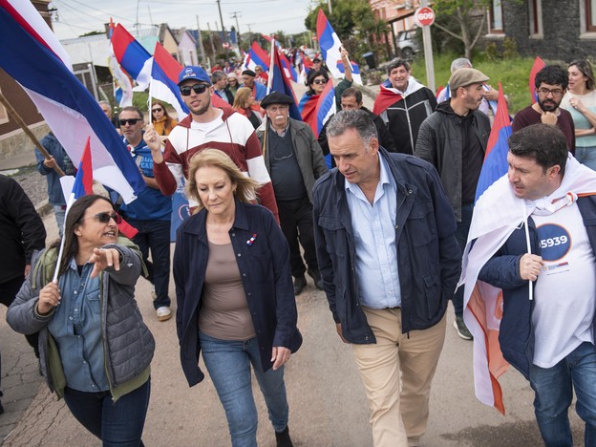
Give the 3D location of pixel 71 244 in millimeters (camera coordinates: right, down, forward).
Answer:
(-1190, 108, 3345)

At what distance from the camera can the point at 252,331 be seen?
3.55 meters

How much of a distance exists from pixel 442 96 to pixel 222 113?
3448 mm

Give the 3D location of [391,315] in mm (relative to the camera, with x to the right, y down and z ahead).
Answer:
(496, 490, 3369)

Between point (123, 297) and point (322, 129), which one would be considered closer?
point (123, 297)

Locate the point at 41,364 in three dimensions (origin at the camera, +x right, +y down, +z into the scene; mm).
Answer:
(-1321, 726, 3286)

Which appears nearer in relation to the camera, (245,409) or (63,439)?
(245,409)

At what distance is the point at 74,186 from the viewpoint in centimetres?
364

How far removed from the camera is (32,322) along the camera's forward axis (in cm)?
319

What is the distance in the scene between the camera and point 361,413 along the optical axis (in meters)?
4.34

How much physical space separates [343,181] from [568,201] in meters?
1.10

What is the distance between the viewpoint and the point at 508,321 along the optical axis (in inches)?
122

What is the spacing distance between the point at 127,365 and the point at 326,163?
12.7 feet

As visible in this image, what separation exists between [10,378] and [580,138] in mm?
5705

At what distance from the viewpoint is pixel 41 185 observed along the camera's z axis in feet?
52.5

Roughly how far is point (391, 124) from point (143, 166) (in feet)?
8.10

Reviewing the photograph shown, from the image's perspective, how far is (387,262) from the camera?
3239 mm

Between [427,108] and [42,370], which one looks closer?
[42,370]

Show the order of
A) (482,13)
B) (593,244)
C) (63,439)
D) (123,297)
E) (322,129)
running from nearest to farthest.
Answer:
1. (593,244)
2. (123,297)
3. (63,439)
4. (322,129)
5. (482,13)

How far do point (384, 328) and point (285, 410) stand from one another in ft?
3.12

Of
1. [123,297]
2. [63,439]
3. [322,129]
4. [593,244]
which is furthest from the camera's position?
[322,129]

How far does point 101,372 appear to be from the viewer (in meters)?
3.30

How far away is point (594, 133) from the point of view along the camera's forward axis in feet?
19.5
